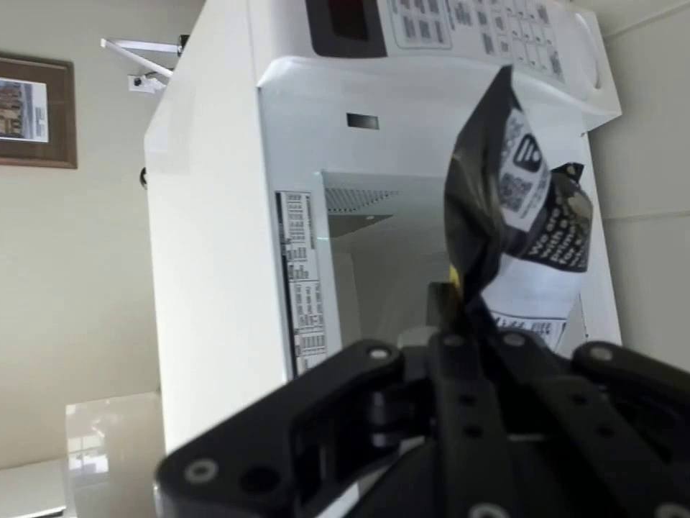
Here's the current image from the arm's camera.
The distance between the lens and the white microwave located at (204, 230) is 406 mm.
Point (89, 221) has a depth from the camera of 2311 mm.
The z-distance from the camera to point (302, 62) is 283 mm.
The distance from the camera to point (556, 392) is 98 mm.
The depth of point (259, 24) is 293 mm.
